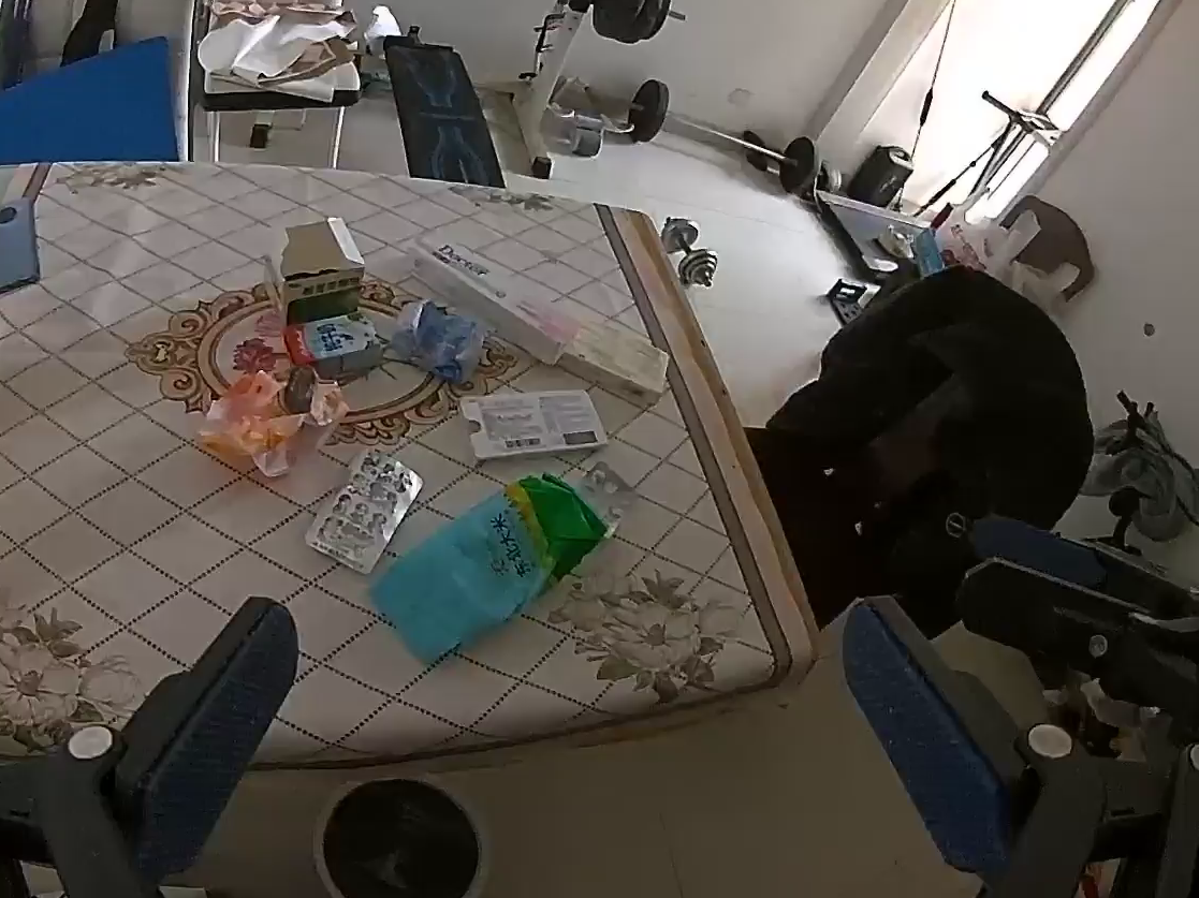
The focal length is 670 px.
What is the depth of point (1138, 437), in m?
1.339
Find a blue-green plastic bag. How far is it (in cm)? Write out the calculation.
Position in the image: (478, 560)
Edges: (456, 516), (522, 612)
Span in the image = √((522 - 456)² + (612 - 516)²) = 116 px
Real span ≈ 8.9 cm
Distance = focal length · real span / span in the image = 670 · 8.9 / 116 = 51.4 cm
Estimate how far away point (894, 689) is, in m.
0.095
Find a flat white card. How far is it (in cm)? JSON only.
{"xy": [531, 425], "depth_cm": 61.6}
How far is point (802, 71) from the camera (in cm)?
250.8
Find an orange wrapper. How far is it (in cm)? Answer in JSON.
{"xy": [263, 421], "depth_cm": 49.2}
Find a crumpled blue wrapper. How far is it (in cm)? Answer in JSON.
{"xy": [435, 334], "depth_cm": 62.9}
